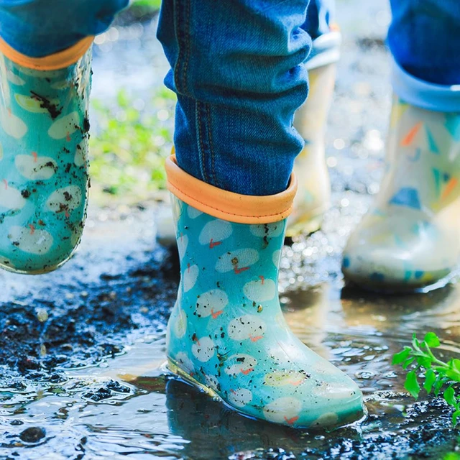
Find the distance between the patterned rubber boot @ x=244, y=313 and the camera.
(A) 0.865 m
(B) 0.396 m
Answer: A
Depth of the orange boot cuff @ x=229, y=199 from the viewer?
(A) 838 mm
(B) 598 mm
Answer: A
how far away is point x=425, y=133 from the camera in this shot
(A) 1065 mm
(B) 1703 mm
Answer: A
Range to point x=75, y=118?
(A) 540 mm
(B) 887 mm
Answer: B
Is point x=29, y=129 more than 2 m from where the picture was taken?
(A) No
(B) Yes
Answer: A
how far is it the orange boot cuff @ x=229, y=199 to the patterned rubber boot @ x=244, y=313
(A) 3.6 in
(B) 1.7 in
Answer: A
